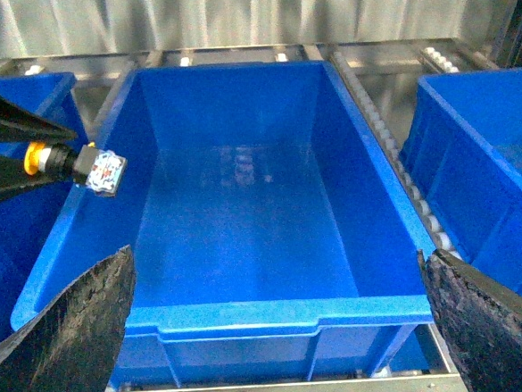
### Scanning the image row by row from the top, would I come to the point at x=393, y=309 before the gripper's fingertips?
No.

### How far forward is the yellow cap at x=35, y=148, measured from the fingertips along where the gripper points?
Approximately 160 mm.

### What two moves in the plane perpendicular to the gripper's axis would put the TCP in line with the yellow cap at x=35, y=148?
The sideways and vertical offset from the gripper's axis to the yellow cap at x=35, y=148 is 163 mm left and 38 mm down.

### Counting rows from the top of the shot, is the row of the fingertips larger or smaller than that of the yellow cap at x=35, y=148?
The row number is larger for the fingertips.

